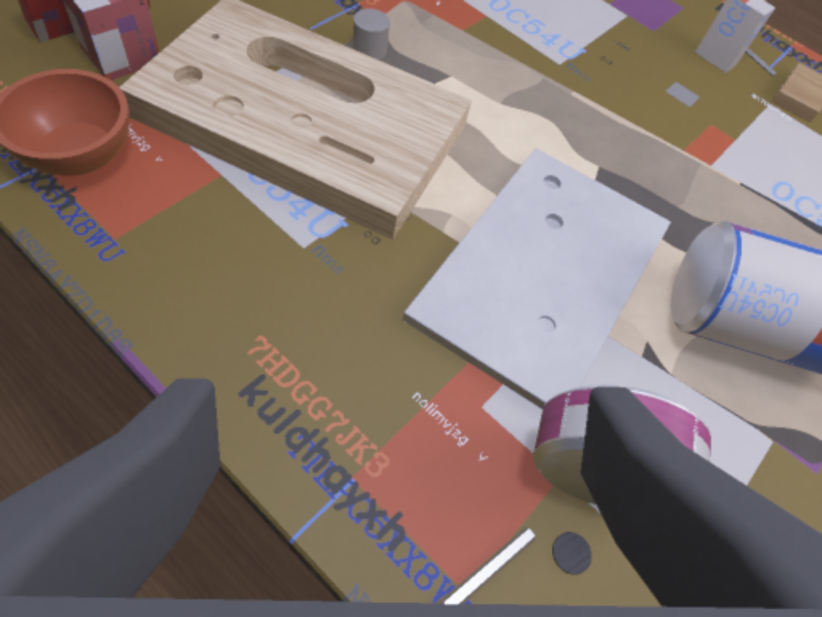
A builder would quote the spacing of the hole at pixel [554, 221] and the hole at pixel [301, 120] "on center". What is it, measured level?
191mm
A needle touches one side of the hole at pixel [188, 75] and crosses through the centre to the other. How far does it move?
20mm
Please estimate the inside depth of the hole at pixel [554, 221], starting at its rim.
6mm
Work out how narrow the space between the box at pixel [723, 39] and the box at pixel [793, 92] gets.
44mm
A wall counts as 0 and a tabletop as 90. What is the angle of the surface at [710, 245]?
0°
